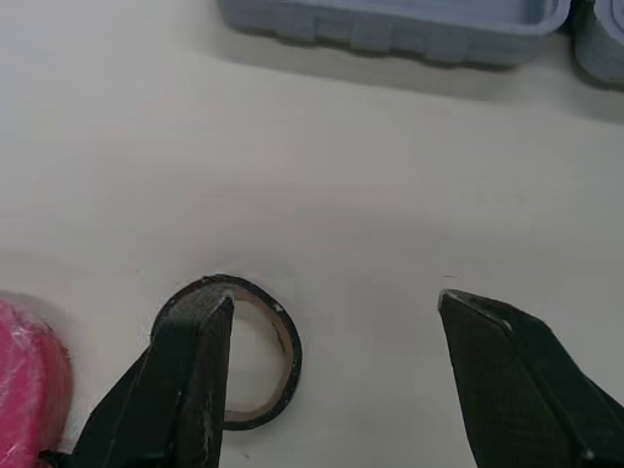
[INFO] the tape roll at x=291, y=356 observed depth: 13.3cm
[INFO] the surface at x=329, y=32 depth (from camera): 16.5cm
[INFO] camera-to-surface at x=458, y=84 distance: 17.1cm
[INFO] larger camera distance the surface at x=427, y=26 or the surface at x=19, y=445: The surface at x=427, y=26
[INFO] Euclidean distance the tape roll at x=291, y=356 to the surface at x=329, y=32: 10.8cm
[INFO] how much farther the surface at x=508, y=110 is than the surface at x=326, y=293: 2.6cm
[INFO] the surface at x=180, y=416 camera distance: 6.0cm
